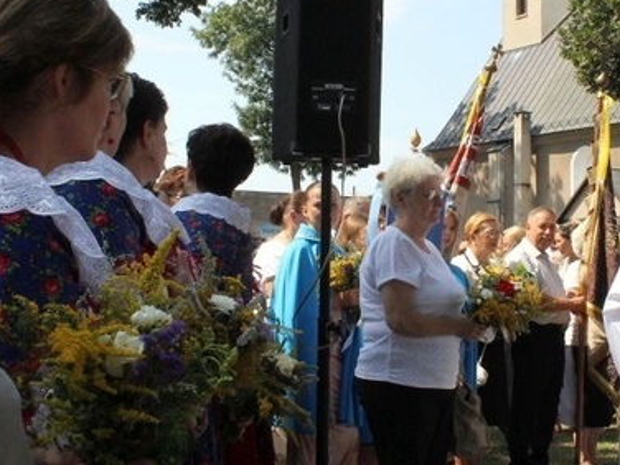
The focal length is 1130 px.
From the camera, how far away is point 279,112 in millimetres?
5761

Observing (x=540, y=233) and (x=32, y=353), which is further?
(x=540, y=233)

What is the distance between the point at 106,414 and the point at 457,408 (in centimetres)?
587

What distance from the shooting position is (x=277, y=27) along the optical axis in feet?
18.9

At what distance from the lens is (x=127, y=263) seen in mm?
2491

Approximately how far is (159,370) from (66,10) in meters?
0.88

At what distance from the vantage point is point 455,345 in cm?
523

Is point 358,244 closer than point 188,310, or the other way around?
point 188,310

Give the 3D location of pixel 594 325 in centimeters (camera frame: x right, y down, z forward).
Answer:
(239, 79, 934)

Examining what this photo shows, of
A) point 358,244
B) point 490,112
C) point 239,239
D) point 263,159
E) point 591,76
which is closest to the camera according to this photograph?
point 239,239

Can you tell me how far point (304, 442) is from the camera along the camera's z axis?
6.80 m

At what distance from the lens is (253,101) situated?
142 ft

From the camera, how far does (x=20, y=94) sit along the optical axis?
238cm

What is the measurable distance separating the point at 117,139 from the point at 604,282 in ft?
22.0

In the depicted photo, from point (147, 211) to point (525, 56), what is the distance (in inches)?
2132

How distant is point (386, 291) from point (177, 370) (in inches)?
130

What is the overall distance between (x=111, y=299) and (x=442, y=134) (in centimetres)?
5682

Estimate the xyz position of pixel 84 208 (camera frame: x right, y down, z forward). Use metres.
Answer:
(-0.53, -0.06, 2.74)

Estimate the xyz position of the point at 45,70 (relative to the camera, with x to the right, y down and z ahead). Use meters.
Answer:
(-0.54, -0.33, 2.35)

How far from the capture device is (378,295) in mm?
5400

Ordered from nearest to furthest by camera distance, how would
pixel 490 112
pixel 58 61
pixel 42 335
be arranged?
1. pixel 42 335
2. pixel 58 61
3. pixel 490 112

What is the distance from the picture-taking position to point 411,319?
505cm
